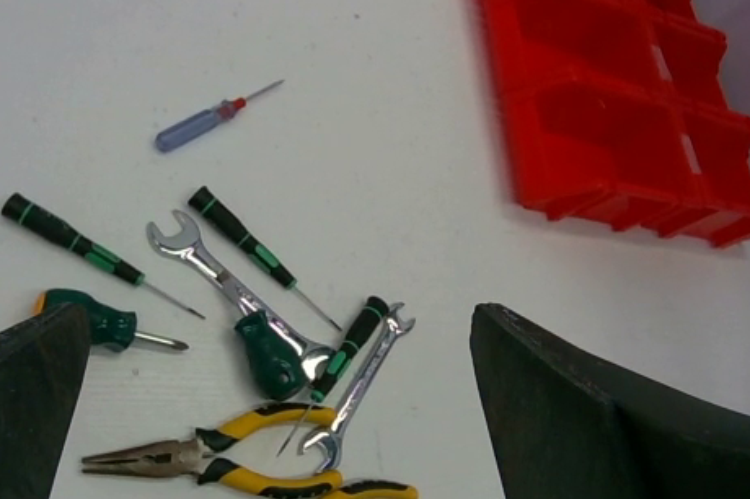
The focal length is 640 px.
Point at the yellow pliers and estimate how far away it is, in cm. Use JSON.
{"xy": [162, 459], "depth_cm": 38.5}
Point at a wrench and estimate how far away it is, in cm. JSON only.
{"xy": [325, 437], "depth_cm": 43.7}
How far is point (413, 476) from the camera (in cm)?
45.8
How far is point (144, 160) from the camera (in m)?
0.464
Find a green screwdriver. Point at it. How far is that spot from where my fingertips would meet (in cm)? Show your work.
Where the fingertips would meet: at (277, 316), depth ≈ 14.9 cm
Green screwdriver: at (25, 212), depth ≈ 40.1 cm
Ahead = object depth - fingertip depth = 40.1 - 14.9 = 25.2 cm
Right of the fingertips ≈ -16.9 cm
Down from the fingertips ≈ -3.8 cm
Total distance = √(ahead² + right² + down²) = √(25.2² + (-16.9)² + (-3.8)²) = 30.6 cm
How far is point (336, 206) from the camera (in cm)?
52.0
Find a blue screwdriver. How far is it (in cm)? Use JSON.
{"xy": [202, 123], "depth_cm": 48.7}
